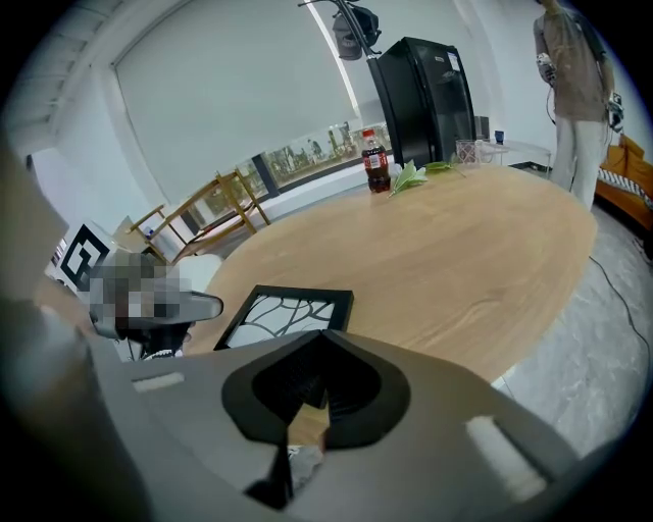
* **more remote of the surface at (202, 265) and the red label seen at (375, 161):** the surface at (202, 265)
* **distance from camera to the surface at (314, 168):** 118.3 centimetres
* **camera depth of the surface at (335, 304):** 15.8 centimetres
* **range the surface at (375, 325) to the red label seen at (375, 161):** 35.6 centimetres
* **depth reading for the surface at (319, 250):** 26.7 centimetres
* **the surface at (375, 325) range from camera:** 13.5 centimetres
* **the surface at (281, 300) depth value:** 19.1 centimetres
